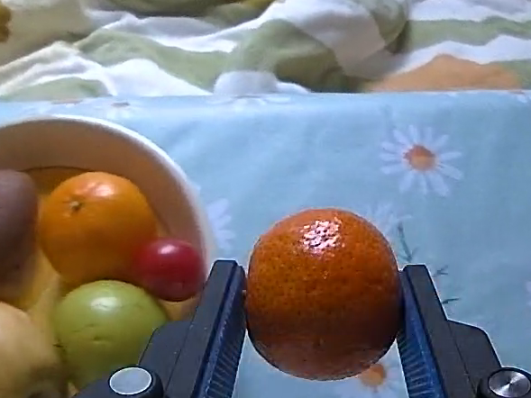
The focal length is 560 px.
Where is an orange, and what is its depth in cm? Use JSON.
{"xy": [324, 295], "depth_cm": 10.3}
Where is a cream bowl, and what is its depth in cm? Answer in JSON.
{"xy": [182, 190], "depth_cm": 27.3}
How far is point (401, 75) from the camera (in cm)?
64.3
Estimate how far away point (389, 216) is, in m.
0.317
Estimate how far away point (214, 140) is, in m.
0.340
